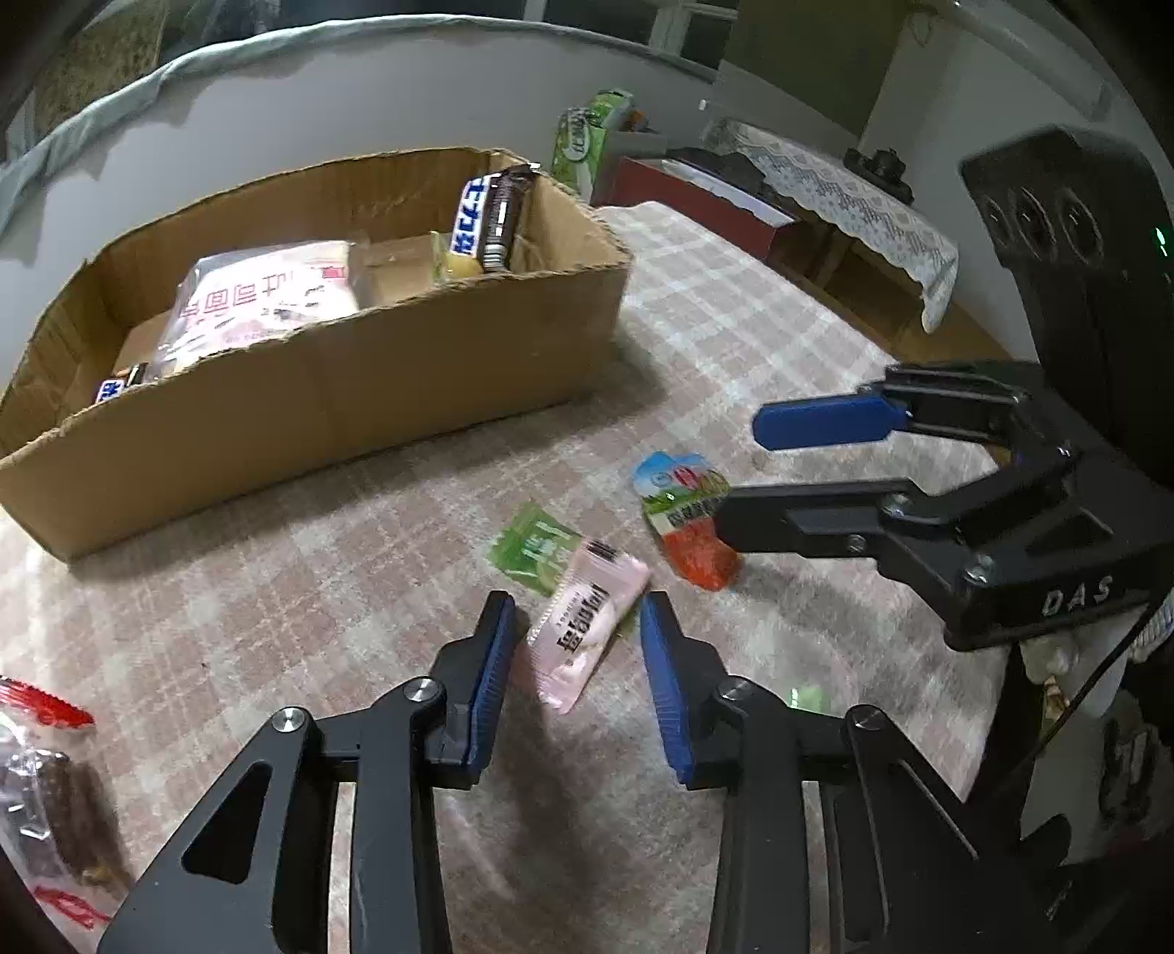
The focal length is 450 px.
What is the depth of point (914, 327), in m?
1.03
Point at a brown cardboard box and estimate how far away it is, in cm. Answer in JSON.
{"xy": [425, 362], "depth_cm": 12.4}
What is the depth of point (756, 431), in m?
0.16
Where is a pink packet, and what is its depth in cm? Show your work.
Location: (601, 584)
Opposite edges: (547, 605), (607, 641)
Span in the image = sqrt((607 - 547)^2 + (641 - 605)^2) = 70 px
True span: about 2.0 cm
Distance = focal length * true span / span in the image = 450 * 2.0 / 70 = 12.9 cm
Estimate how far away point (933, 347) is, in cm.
100.9
